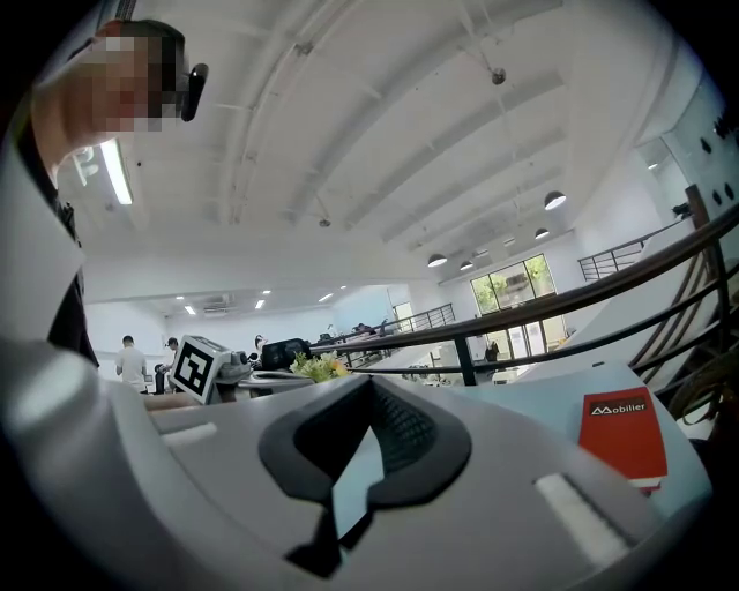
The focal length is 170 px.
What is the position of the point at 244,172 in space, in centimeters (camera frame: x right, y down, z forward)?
(-179.6, -165.5, 181.6)

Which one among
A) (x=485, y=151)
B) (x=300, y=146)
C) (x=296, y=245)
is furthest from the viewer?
(x=296, y=245)

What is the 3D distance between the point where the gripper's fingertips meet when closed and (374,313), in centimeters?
604.2

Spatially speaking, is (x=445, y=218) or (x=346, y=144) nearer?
(x=346, y=144)

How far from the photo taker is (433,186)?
3664mm

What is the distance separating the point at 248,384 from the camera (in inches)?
7.22

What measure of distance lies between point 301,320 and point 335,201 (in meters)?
4.569

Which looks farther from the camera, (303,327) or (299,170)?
(303,327)

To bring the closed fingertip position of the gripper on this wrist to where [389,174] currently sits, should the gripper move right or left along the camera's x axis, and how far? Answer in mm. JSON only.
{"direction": "right", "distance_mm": 345}

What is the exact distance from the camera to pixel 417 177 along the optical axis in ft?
10.823

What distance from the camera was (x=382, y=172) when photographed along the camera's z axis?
3.043m

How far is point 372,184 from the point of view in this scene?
10.780ft

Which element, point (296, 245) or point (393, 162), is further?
point (296, 245)

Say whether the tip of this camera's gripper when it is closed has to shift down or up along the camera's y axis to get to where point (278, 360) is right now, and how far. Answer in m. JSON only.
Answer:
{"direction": "down", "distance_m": 0.428}

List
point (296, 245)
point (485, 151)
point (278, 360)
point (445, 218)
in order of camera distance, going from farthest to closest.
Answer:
point (445, 218) > point (296, 245) > point (485, 151) > point (278, 360)

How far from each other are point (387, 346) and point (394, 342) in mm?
83

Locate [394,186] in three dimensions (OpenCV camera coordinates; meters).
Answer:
(0.445, -2.195, 3.311)

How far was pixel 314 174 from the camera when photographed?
2578 mm

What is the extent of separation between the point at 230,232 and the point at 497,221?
7731mm

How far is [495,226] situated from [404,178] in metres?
4.698

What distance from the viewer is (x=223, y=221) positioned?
246.6cm

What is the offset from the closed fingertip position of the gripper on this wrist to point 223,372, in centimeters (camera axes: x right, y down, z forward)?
(-19.2, 5.5, 7.1)

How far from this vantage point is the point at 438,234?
5.463 metres

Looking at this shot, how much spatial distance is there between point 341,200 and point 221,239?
265.8 cm

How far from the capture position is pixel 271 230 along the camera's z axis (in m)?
3.497

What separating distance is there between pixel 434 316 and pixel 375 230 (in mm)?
3705

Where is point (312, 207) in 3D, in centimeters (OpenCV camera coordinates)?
(-127.4, -176.5, 334.1)
